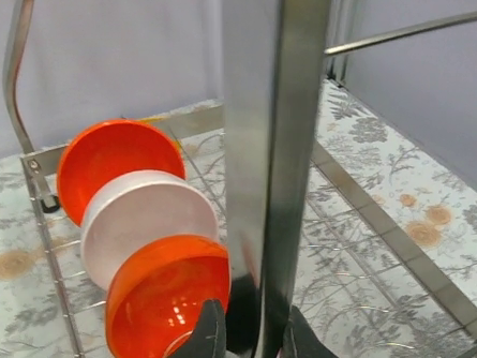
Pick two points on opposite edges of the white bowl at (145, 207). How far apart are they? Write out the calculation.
True size ≈ 9.6 cm
Opposite edges: (80, 247), (201, 193)
Apparent size = √((201 − 80)² + (247 − 193)²) = 133 px
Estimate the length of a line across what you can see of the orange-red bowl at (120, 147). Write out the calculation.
True size ≈ 9.9 cm
Opposite edges: (57, 188), (169, 138)
Apparent size = √((169 − 57)² + (188 − 138)²) = 123 px
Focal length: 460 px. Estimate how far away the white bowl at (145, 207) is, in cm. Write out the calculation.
Distance = focal length × true size / apparent size = 460 × 9.6 / 133 = 33.2 cm
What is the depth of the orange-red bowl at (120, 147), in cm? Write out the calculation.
Distance = focal length × true size / apparent size = 460 × 9.9 / 123 = 37.0 cm
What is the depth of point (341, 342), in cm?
41.3
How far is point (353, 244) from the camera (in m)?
0.491
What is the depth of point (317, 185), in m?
0.553
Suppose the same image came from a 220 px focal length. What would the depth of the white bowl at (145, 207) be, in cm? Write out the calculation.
Distance = focal length × true size / apparent size = 220 × 9.6 / 133 = 15.9 cm
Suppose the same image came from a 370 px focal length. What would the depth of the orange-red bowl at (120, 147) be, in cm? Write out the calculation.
Distance = focal length × true size / apparent size = 370 × 9.9 / 123 = 29.8 cm
